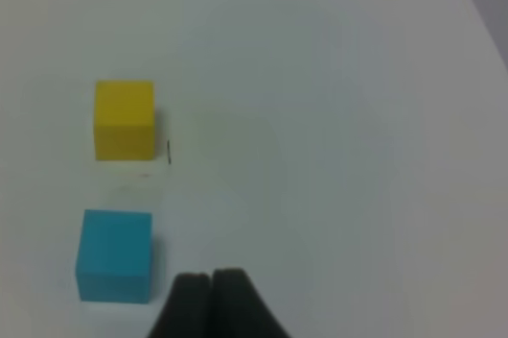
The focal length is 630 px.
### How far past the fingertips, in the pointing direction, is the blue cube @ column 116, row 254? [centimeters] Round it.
20 centimeters

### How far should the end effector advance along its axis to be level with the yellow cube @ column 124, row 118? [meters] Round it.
0.29 meters

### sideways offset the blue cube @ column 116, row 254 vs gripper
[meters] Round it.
left: 0.04 meters

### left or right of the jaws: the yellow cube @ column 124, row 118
left

